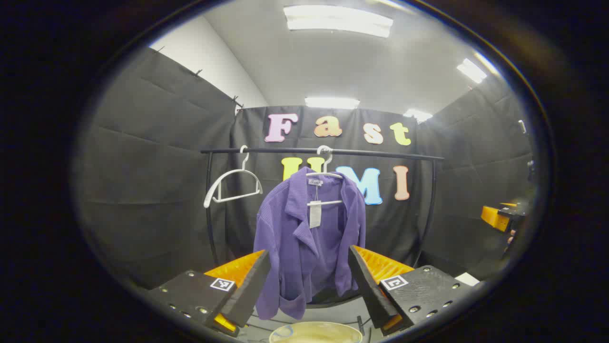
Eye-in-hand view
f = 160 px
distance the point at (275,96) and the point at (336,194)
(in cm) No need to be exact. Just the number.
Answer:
301
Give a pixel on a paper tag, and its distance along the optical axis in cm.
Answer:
(314,213), 44cm
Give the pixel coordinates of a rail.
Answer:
(381,154)
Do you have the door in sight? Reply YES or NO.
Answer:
NO.
